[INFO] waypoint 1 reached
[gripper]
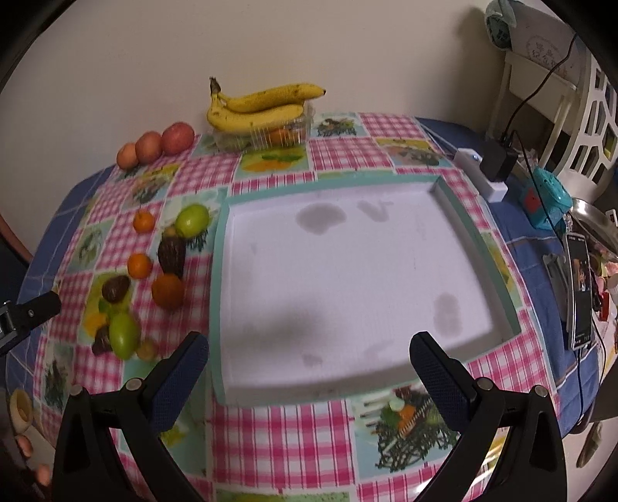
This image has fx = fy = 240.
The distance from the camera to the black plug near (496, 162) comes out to 25.2 centimeters.
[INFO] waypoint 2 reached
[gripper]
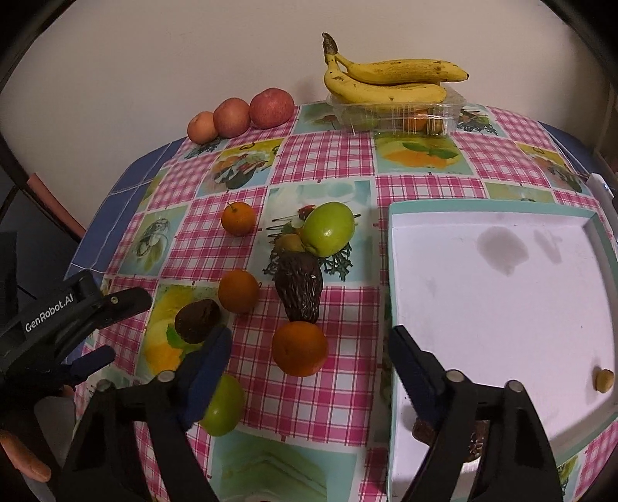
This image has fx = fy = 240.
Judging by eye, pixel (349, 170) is 24.4 centimeters from the camera.
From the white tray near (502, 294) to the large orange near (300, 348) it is 16.6 centimeters.
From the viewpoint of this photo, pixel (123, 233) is 33.0 centimeters away.
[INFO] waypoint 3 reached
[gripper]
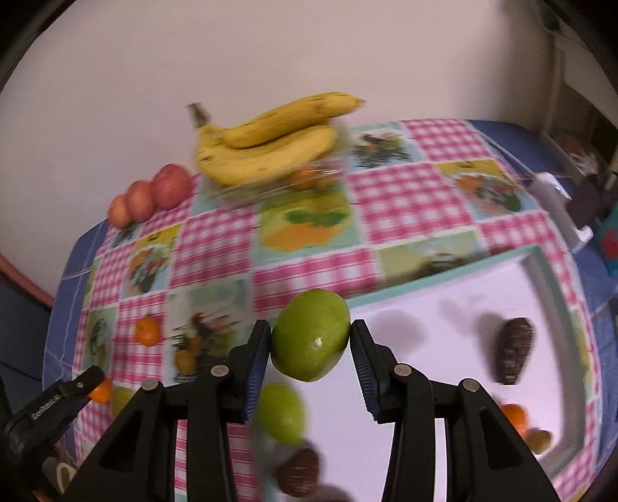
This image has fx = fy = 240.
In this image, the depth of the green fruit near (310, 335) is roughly 10.4 centimeters.
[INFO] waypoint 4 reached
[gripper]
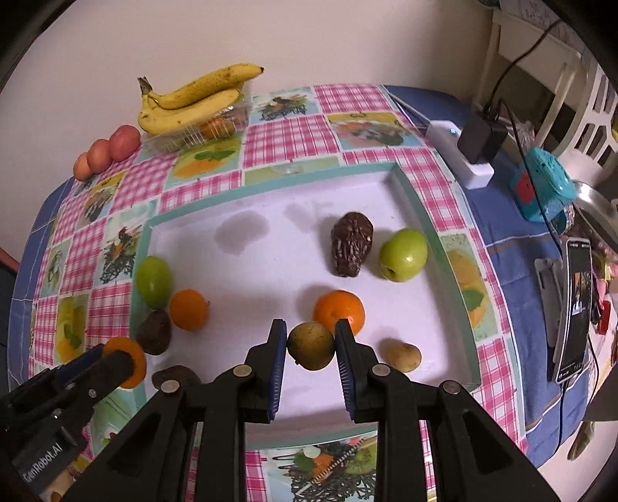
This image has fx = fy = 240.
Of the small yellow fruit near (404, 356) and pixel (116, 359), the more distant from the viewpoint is the small yellow fruit near (404, 356).
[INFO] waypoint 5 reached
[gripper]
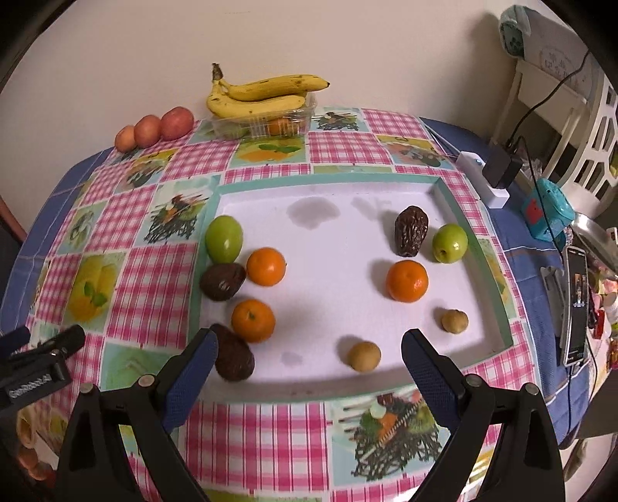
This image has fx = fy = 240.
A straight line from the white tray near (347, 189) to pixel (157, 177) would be 30.7 centimeters long.
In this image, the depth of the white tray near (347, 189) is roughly 27.8 centimeters.
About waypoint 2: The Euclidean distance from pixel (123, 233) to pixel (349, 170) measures 39.1 centimeters.
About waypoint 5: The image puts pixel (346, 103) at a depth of 43.1 centimeters.
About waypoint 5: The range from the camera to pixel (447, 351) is 18.2 centimeters.
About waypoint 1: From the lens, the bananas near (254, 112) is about 35.6 centimeters away.
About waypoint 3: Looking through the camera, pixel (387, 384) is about 6.9 centimeters away.
